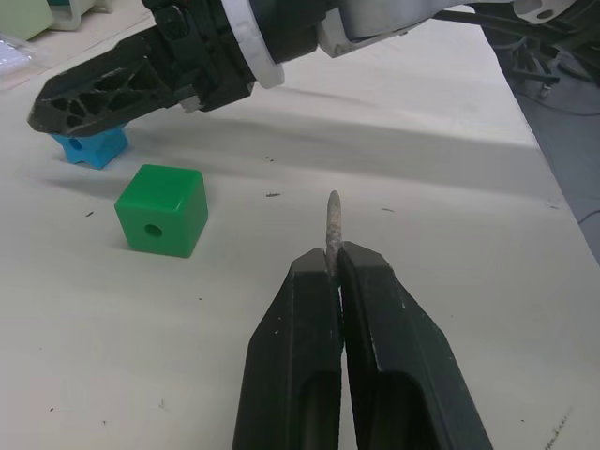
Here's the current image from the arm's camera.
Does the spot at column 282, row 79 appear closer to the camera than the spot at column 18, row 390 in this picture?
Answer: no
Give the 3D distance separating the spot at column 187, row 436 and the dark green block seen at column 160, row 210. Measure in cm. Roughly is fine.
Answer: approx. 8 cm
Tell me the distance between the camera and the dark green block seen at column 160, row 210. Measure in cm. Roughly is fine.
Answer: approx. 15 cm
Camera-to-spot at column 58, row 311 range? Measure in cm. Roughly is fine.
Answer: approx. 15 cm
